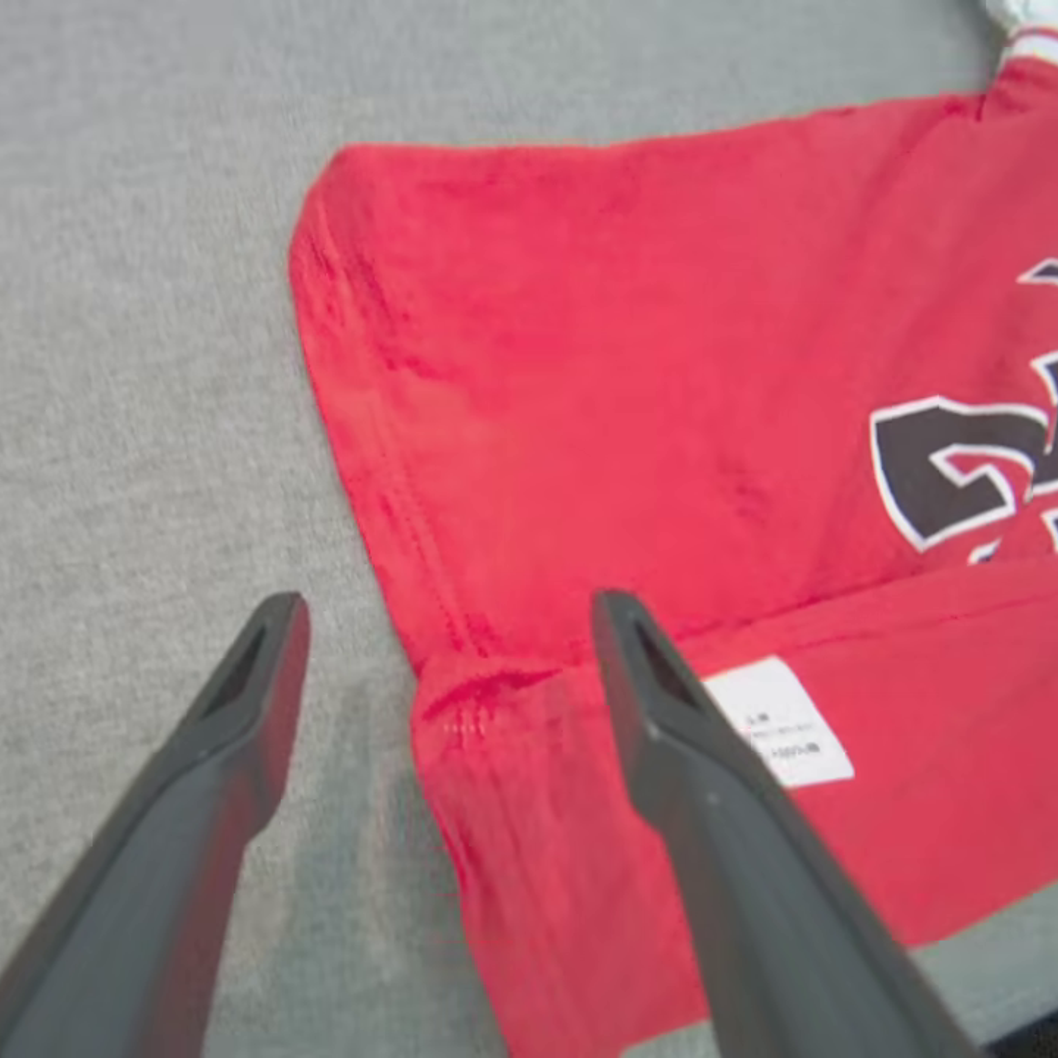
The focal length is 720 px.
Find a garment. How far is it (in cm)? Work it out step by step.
Position in the image: (910, 379)
Opposite edges: (813, 115), (1024, 894)
Size in the image = √((1024 - 813)² + (894 - 115)²) = 807 px
Real size ≈ 22.9 cm
Depth = focal length · real size / size in the image = 720 · 22.9 / 807 = 20.4 cm
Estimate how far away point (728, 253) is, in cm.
21.2
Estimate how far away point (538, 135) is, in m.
0.222
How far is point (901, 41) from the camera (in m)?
0.252
